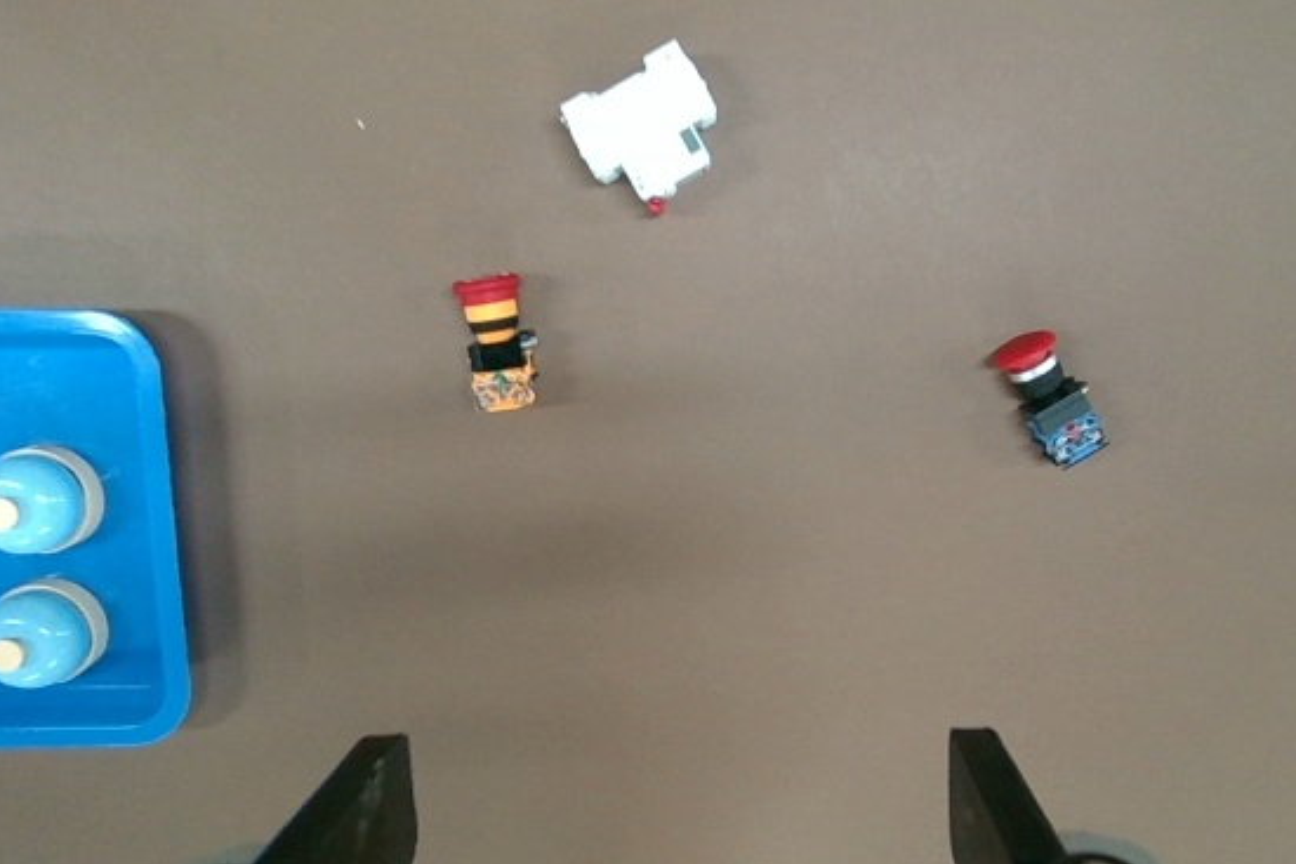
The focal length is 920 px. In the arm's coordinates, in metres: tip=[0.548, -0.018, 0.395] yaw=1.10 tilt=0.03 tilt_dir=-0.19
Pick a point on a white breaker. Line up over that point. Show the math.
White breaker: at (637, 128)
Going straight down, the gripper lands at: (711, 421)
Offset right in the image ≈ -0.037 m
Offset up in the image ≈ 0.167 m
Image right, in the arm's axes = (cos(yaw), sin(yaw)) = (cos(1.10), sin(1.10)) = (0.454, 0.891)
Image up, in the arm's axes = (-sin(yaw), cos(yaw)) = (-0.891, 0.454)
Move = offset right * image right + offset up * image up = -0.037 * (0.454, 0.891) + 0.167 * (-0.891, 0.454) = (-0.166, 0.043) m
New position = tip + move = (0.548, -0.018) + (-0.166, 0.043) = (0.382, 0.025) m
Length of the move = sqrt((-0.166)^2 + 0.043^2) = 0.171 m
Lined up before the move (within 0.02 m)? 0.171 >= 0.02, so no
